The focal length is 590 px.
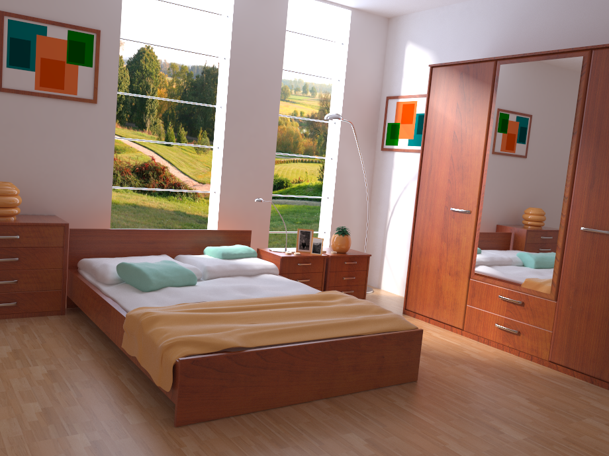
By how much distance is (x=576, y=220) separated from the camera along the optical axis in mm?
3588

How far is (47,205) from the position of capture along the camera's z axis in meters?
4.13

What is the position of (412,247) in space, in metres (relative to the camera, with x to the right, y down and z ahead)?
(0.87, 0.16, 4.72)

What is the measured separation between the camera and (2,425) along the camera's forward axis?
2.34 metres

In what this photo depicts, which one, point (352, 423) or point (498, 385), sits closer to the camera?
point (352, 423)

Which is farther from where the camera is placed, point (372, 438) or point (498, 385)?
point (498, 385)

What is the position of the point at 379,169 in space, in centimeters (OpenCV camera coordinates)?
(73, -57, 573)

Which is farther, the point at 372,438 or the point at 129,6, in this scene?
the point at 129,6

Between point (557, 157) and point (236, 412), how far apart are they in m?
2.51

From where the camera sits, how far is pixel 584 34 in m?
4.04

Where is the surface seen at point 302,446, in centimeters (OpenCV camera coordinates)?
(-1, 89, 240)

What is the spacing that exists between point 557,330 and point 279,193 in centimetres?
423

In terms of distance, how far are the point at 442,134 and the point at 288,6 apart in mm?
3454

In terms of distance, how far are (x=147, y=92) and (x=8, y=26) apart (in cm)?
269

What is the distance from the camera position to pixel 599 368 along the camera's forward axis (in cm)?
346

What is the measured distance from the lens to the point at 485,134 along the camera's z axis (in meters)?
4.14

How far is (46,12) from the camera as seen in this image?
13.0 ft

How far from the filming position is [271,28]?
4.93 metres

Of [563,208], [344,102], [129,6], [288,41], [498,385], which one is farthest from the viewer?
[288,41]

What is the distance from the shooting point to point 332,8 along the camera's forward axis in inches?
211

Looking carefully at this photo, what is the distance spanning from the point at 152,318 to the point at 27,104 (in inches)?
81.1

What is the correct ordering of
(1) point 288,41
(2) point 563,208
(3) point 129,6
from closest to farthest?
(2) point 563,208 < (3) point 129,6 < (1) point 288,41

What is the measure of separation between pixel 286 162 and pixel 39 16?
375 centimetres
